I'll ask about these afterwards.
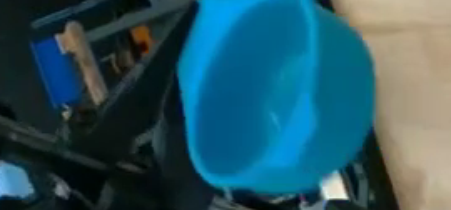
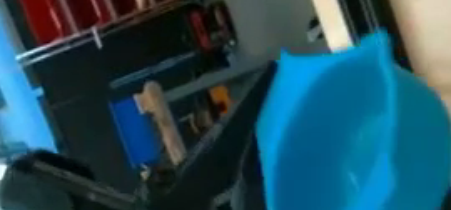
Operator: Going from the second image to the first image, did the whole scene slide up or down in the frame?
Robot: up
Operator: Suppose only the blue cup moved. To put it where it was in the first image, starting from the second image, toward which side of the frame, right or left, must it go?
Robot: left
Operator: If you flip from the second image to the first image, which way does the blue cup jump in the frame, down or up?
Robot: up
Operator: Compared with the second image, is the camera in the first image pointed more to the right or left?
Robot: right
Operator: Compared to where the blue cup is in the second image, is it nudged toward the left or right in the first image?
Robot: left
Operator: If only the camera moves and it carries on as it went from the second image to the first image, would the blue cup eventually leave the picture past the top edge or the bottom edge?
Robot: the top edge
